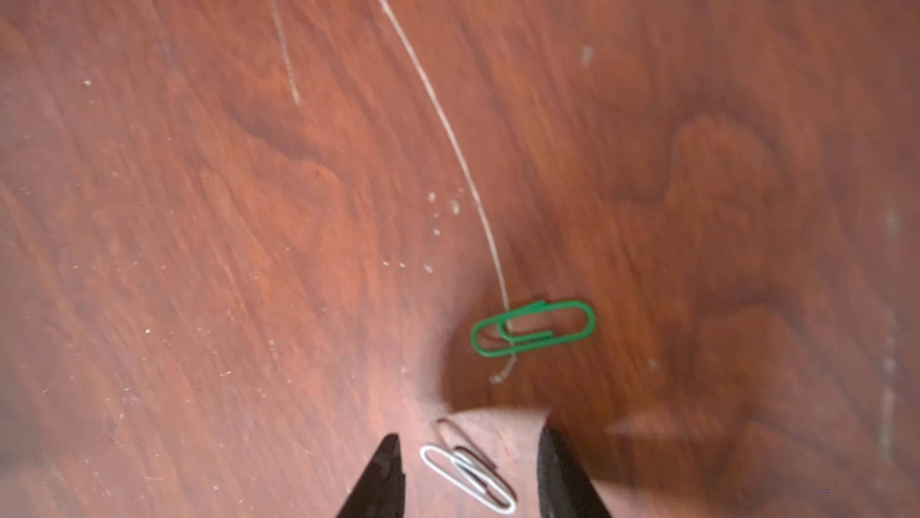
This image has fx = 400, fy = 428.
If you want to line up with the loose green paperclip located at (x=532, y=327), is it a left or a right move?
Right
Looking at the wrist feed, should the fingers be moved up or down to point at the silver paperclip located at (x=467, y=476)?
Down
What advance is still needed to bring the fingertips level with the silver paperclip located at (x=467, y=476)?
0.5 cm
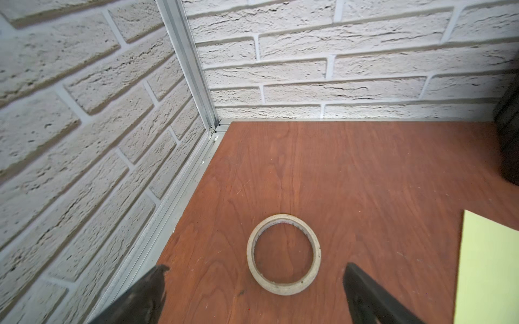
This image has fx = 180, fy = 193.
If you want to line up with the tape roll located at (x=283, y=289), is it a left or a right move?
Right
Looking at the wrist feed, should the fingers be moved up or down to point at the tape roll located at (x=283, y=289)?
Down
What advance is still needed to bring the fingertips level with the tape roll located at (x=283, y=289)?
6.5 cm
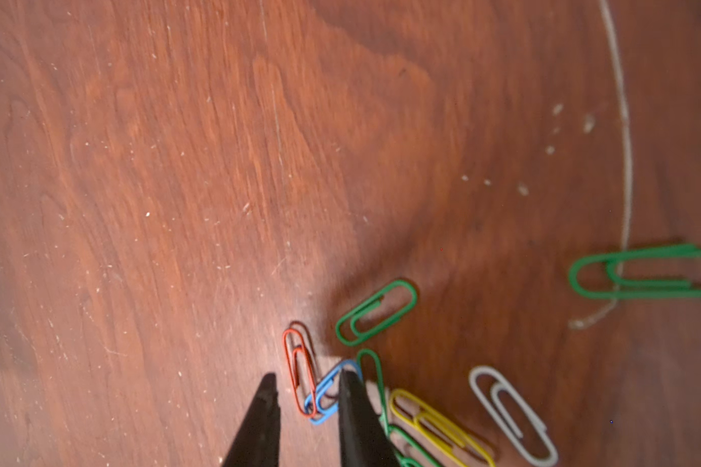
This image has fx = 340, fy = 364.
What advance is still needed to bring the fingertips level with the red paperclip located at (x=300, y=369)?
1.3 cm
